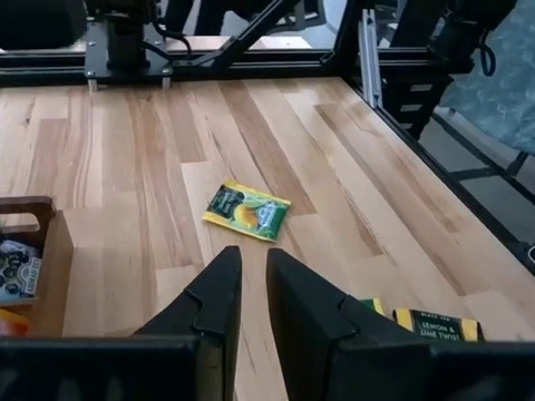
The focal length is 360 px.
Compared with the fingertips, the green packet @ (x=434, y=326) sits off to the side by 15.5 centimetres to the right.
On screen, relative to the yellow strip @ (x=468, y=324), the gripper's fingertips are higher.
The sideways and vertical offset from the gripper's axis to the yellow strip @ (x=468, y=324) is 18.7 centimetres to the right and 13.8 centimetres down.
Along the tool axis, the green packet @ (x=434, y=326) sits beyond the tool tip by 14.0 centimetres.
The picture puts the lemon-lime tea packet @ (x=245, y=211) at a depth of 37.4 centimetres.
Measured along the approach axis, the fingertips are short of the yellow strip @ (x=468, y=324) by 14.6 centimetres.
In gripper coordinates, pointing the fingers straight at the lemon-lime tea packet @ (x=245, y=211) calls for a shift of 0.8 centimetres to the right and 7.9 centimetres down.
